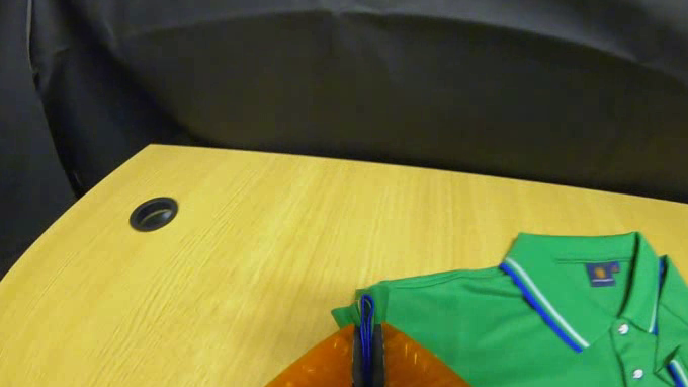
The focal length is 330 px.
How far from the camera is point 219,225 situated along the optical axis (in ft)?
0.931

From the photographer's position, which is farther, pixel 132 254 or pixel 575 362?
pixel 132 254

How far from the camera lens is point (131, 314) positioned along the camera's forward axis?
0.191 metres

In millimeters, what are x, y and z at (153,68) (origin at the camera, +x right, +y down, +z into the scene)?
(-254, -185, 343)

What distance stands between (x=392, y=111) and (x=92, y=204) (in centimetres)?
35.8

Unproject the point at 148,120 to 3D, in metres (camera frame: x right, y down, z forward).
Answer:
(-0.292, -0.123, 0.407)

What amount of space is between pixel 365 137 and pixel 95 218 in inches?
12.55

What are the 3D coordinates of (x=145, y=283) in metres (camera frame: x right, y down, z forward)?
(-0.163, 0.080, 0.219)

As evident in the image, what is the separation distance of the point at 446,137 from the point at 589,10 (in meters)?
0.223

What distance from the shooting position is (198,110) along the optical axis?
37.8 cm

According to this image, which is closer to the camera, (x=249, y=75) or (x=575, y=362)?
(x=575, y=362)

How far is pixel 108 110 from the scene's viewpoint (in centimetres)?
40.1

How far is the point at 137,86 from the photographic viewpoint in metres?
0.367

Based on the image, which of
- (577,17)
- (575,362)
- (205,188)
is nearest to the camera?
(575,362)

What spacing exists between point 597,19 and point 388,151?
0.285m

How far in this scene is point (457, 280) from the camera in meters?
0.221

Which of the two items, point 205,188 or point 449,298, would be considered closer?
point 449,298

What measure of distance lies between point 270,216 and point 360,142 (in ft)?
0.462

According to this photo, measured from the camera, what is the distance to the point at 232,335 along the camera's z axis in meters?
0.187

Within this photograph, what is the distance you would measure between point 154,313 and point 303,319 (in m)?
0.114

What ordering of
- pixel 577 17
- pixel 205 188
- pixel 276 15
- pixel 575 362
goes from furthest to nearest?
pixel 205 188 > pixel 276 15 > pixel 577 17 > pixel 575 362

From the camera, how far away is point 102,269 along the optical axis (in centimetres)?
22.1

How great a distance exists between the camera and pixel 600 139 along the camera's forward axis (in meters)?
0.271
